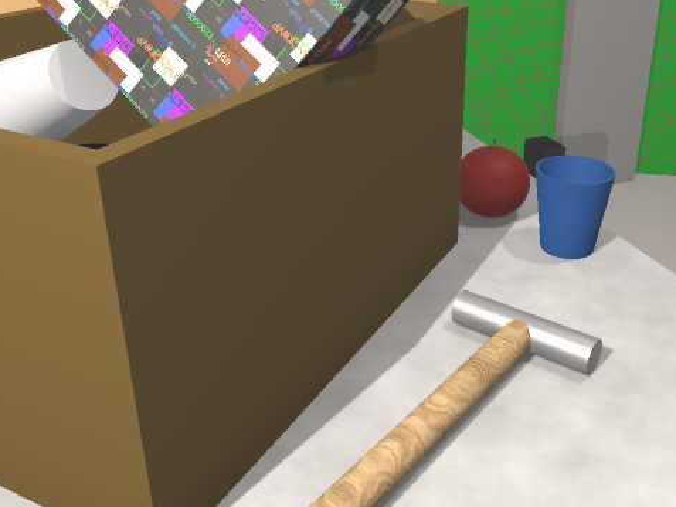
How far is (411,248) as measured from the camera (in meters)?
0.615

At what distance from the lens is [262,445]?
0.475 metres

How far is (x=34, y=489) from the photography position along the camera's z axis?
447 millimetres

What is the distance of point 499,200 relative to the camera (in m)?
0.719

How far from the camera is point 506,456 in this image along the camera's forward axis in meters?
0.466

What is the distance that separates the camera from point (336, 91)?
45.5cm

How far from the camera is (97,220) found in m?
0.321

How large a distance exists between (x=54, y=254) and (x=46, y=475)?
0.151 metres

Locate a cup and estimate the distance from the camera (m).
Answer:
(571, 203), 0.643 m

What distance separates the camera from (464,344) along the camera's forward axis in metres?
0.569

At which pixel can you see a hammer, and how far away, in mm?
(398, 453), 440 mm

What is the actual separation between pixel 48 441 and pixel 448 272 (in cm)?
35.7

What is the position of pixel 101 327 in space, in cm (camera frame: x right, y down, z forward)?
(-10.4, 3.2, 35.1)

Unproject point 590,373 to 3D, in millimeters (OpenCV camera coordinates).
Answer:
(177, 84, 529)
